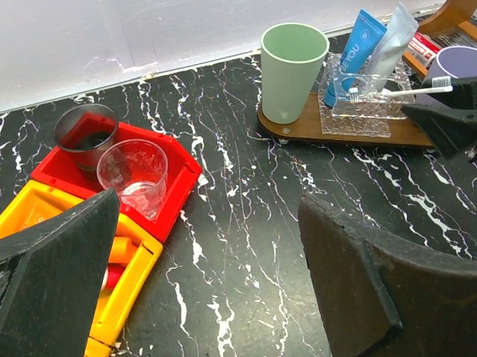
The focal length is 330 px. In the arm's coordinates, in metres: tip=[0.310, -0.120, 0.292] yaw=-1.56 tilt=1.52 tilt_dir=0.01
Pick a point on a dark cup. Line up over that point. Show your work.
Dark cup: at (85, 128)
Going straight down, the gripper lands at: (213, 324)
Offset right in the image ≈ -0.178 m
Offset up in the image ≈ 0.231 m
Image right, in the arm's axes = (cos(yaw), sin(yaw)) = (cos(-1.56), sin(-1.56)) = (0.011, -1.000)
Image up, in the arm's axes = (-sin(yaw), cos(yaw)) = (1.000, 0.011)
Move = offset right · image right + offset up · image up = -0.178 · (0.011, -1.000) + 0.231 · (1.000, 0.011) = (0.229, 0.181) m
New position = tip + move = (0.310, -0.120) + (0.229, 0.181) = (0.539, 0.061) m
Distance to move = √(0.229² + 0.181²) = 0.292 m
Lined up before the move (within 0.02 m)? 0.292 ≥ 0.02, so no
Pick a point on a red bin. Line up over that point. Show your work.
Red bin: at (171, 187)
Going straight down, the gripper lands at: (213, 324)
Offset right in the image ≈ -0.055 m
Offset up in the image ≈ 0.155 m
Image right, in the arm's axes = (cos(yaw), sin(yaw)) = (cos(-1.56), sin(-1.56)) = (0.011, -1.000)
Image up, in the arm's axes = (-sin(yaw), cos(yaw)) = (1.000, 0.011)
Move = offset right · image right + offset up · image up = -0.055 · (0.011, -1.000) + 0.155 · (1.000, 0.011) = (0.154, 0.057) m
New position = tip + move = (0.310, -0.120) + (0.154, 0.057) = (0.464, -0.063) m
Distance to move = √(0.154² + 0.057²) = 0.164 m
Lined up before the move (within 0.02 m)? 0.164 ≥ 0.02, so no
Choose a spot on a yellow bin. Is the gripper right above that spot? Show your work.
Yellow bin: at (35, 205)
Going straight down, the gripper lands at: (213, 324)
Offset right in the image ≈ -0.217 m
Offset up in the image ≈ 0.117 m
Image right, in the arm's axes = (cos(yaw), sin(yaw)) = (cos(-1.56), sin(-1.56)) = (0.011, -1.000)
Image up, in the arm's axes = (-sin(yaw), cos(yaw)) = (1.000, 0.011)
Move = offset right · image right + offset up · image up = -0.217 · (0.011, -1.000) + 0.117 · (1.000, 0.011) = (0.115, 0.218) m
New position = tip + move = (0.310, -0.120) + (0.115, 0.218) = (0.425, 0.098) m
Distance to move = √(0.115² + 0.218²) = 0.246 m
Lined up (within 0.02 m)? 0.246 ≥ 0.02, so no
